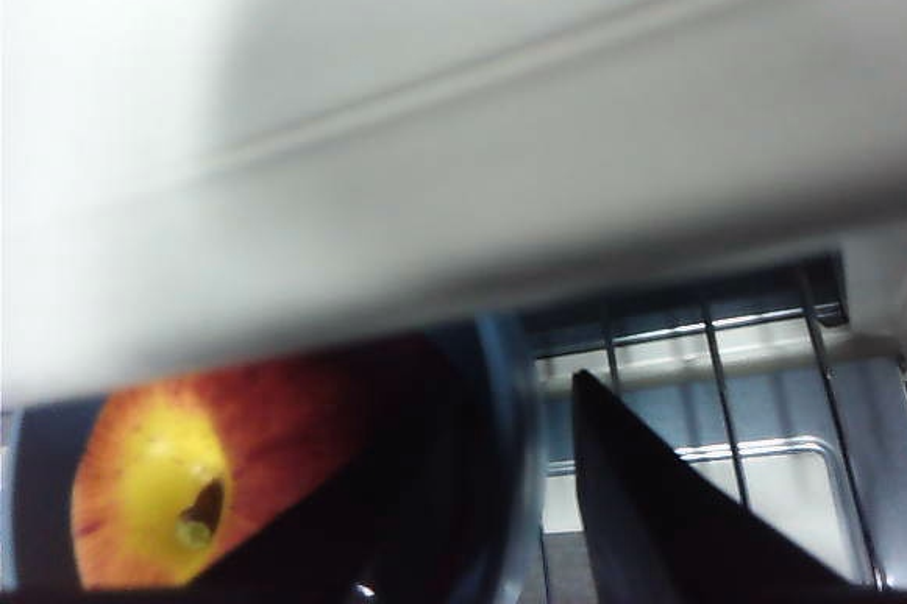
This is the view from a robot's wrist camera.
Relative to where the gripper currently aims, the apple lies 5.4 centimetres to the left and 0.8 centimetres down.
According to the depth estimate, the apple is 12.0 centimetres from the camera.
